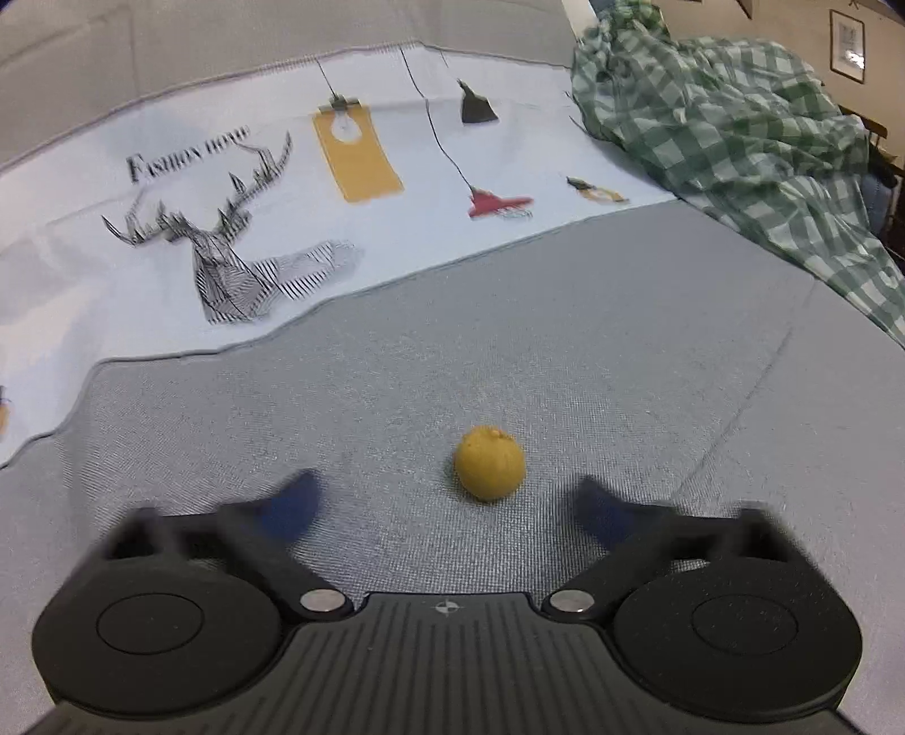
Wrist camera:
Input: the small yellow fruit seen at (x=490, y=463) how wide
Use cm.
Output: Roughly 2.7 cm.
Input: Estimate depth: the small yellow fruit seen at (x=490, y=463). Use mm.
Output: Roughly 141 mm.
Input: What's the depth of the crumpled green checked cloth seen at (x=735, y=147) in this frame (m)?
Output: Roughly 0.406 m.
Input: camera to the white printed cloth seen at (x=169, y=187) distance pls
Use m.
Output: Roughly 0.295 m.
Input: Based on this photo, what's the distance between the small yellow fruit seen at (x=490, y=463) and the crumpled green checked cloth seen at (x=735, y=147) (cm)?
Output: Roughly 56.8 cm.
